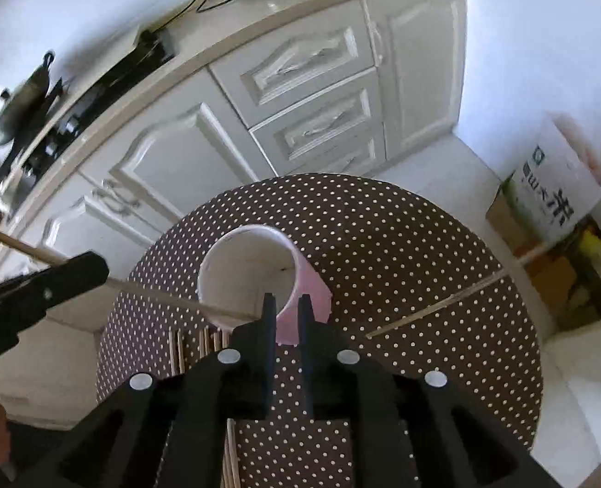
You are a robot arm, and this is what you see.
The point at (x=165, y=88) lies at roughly 18.7 inches from the camera.
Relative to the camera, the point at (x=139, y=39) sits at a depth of 20.8 inches.
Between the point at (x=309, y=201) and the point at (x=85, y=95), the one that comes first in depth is the point at (x=309, y=201).
